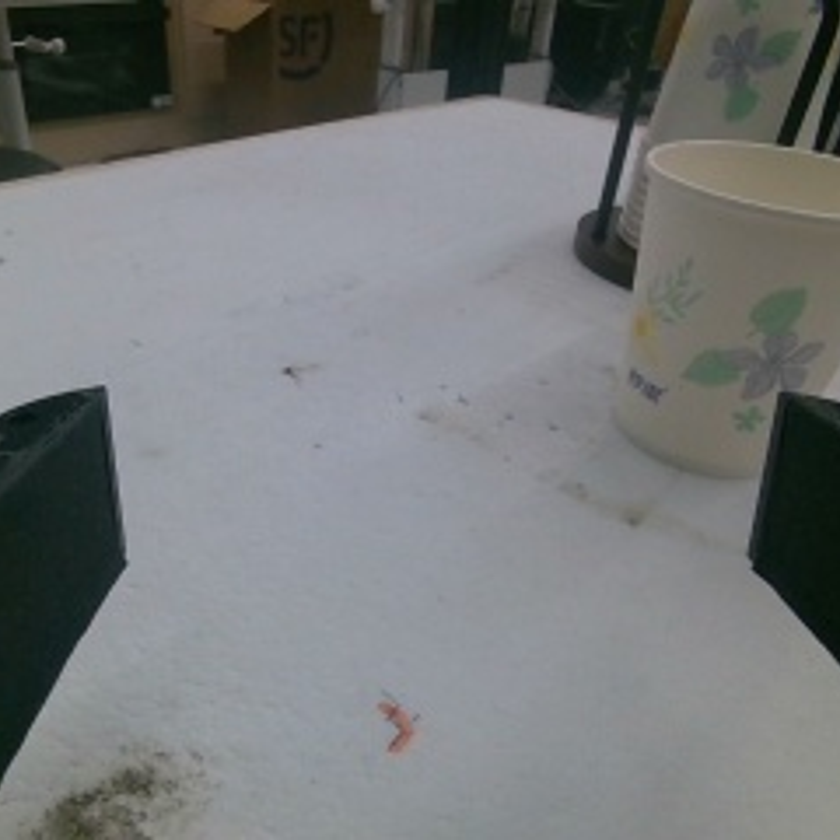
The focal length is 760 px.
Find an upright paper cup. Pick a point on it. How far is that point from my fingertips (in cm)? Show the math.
Where the fingertips would meet: pixel (432, 469), depth ≈ 11.4 cm
Upright paper cup: pixel (757, 306), depth ≈ 18.9 cm
Ahead = object depth - fingertip depth = 18.9 - 11.4 = 7.5 cm
Right of the fingertips ≈ 8.8 cm
Down from the fingertips ≈ -3.6 cm
Distance = √(ahead² + right² + down²) = √(7.5² + 8.8² + (-3.6)²) = 12.1 cm
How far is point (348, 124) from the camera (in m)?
0.579
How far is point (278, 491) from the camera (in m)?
0.205
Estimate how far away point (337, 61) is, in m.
2.543
